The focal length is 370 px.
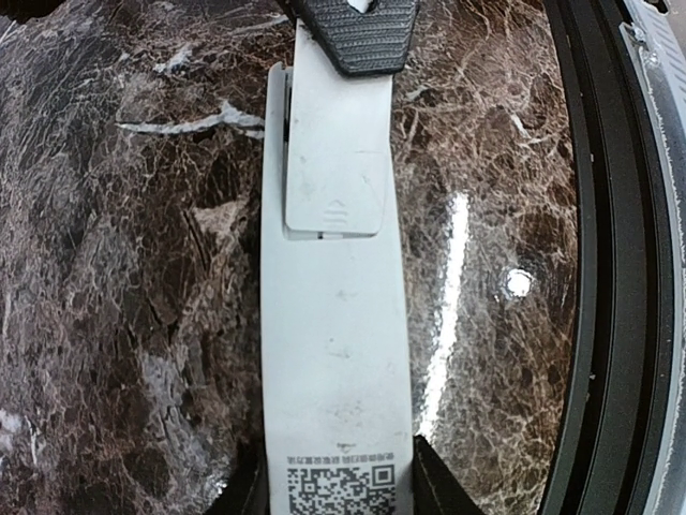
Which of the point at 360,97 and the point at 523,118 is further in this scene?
the point at 523,118

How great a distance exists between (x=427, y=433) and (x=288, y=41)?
15.3 centimetres

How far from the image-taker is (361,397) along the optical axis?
0.08 m

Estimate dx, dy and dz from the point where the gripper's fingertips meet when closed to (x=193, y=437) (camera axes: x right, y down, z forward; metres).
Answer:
(-0.045, -0.001, 0.004)

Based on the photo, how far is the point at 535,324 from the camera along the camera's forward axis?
0.350ft

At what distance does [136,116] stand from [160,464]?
0.410ft

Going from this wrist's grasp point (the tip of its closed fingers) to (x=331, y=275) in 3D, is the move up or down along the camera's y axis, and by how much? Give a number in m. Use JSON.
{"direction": "up", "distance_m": 0.050}

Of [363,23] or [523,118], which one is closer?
[363,23]

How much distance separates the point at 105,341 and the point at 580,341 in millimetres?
160

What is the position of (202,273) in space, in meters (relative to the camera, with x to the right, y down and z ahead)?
(-0.041, 0.004, 0.108)

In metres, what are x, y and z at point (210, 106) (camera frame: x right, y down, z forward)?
(-0.046, -0.057, 0.124)

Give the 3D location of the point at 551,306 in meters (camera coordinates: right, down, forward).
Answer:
(0.073, 0.016, 0.108)

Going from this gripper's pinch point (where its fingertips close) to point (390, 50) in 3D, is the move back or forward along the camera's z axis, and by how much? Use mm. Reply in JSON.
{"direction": "back", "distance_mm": 20}

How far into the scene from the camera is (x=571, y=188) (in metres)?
0.12

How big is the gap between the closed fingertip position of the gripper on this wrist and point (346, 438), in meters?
0.02

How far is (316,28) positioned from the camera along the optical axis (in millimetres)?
70

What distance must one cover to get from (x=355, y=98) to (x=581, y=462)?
13.6cm

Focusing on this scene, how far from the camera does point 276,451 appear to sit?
77 millimetres

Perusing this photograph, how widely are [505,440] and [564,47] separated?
0.596 feet

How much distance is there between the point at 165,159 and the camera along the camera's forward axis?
118 mm

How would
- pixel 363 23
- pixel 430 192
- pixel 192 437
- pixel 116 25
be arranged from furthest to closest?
1. pixel 116 25
2. pixel 430 192
3. pixel 192 437
4. pixel 363 23

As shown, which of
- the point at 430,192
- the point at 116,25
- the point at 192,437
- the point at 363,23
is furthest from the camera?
the point at 116,25

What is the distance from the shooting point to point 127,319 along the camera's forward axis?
0.10 meters

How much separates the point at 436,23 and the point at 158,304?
6.34 inches

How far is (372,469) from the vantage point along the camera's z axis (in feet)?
0.25

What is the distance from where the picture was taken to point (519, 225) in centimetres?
11.5

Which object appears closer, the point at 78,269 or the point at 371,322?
the point at 371,322
